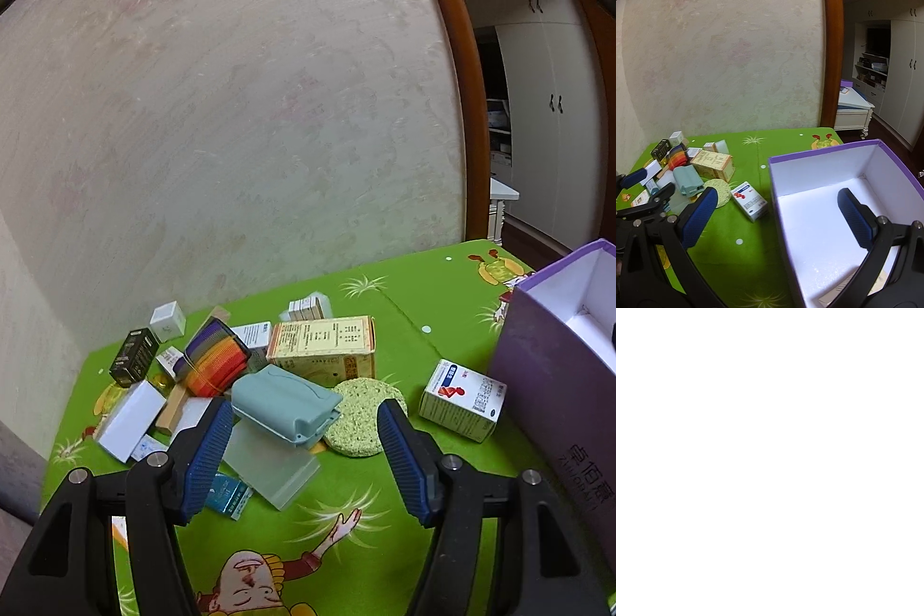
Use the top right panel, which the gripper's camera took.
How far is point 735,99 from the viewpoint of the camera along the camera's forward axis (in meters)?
0.442

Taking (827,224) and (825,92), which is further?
(825,92)

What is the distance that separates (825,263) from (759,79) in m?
0.488

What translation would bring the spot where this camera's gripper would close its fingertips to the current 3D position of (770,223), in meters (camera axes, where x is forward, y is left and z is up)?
(0.123, 0.008, -0.101)

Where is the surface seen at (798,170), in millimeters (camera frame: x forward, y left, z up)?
(250, -50, -28)

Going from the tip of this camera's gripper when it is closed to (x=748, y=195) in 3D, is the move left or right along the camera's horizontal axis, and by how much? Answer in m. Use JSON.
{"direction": "left", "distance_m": 0.049}

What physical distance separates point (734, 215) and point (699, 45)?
46.6cm

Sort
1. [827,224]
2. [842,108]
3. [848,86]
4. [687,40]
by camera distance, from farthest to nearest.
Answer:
[842,108]
[848,86]
[687,40]
[827,224]

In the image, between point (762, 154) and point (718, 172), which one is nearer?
point (718, 172)

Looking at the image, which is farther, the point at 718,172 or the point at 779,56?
the point at 779,56

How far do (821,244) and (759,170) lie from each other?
0.226 meters

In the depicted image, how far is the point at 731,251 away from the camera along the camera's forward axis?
0.692 feet

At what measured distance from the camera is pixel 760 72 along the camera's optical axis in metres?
0.391

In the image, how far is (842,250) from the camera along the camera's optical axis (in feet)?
0.634

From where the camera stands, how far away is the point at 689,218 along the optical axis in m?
0.070

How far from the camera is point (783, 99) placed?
45.5 centimetres

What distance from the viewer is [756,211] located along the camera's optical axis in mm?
237

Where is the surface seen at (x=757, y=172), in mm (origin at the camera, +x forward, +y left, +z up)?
(359, 31, -44)

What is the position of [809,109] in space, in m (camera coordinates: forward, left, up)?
(0.482, -0.138, 0.155)

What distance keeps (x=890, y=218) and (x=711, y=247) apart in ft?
1.200

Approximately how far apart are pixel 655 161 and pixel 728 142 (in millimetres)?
246

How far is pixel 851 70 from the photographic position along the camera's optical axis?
221.9cm

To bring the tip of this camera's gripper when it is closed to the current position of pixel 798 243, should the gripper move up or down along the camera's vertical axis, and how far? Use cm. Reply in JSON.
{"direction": "down", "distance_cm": 12.8}

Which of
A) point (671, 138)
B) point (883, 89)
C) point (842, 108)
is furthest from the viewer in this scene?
point (883, 89)

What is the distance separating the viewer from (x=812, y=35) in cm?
31.3

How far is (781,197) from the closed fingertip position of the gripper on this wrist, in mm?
177

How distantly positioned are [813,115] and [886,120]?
1987 mm
